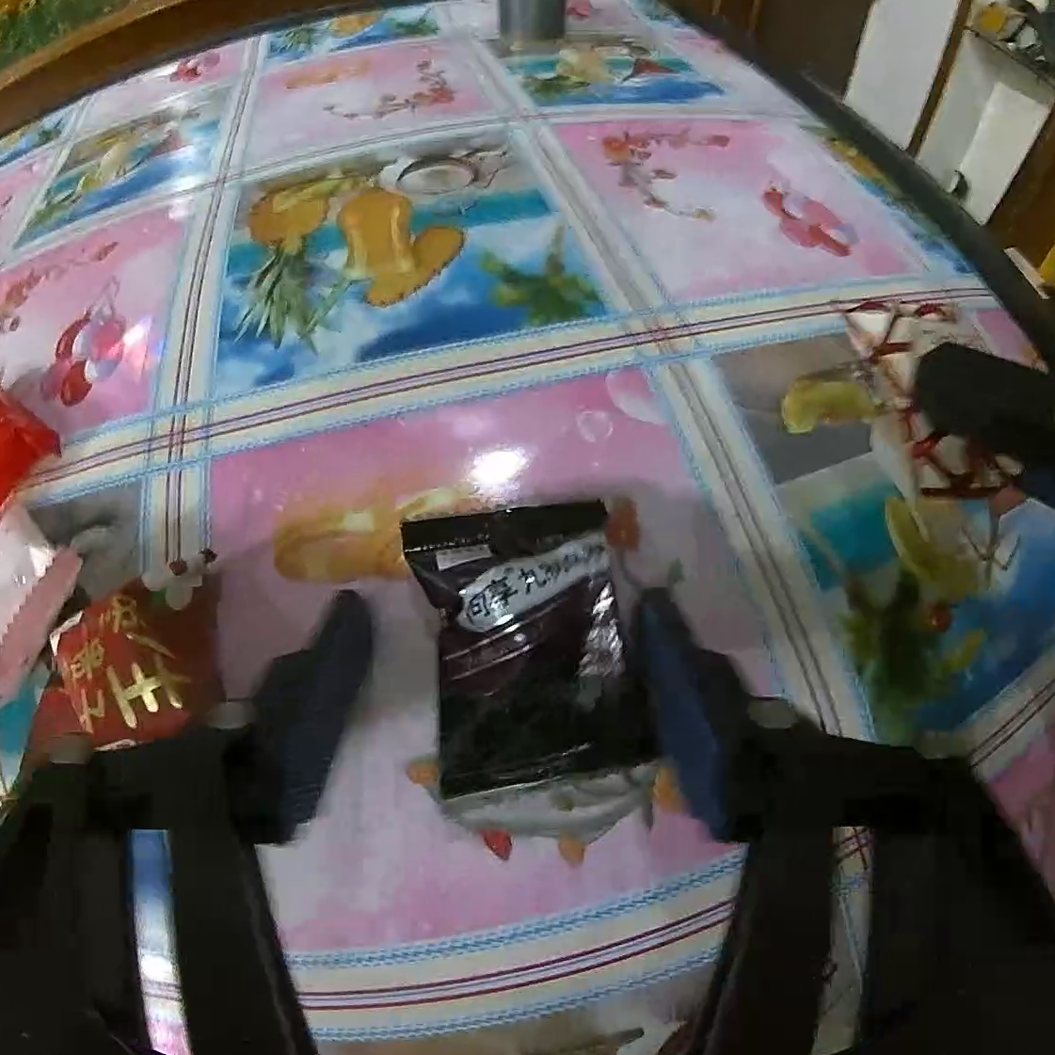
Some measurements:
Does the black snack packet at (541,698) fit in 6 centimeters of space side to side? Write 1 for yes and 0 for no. 1
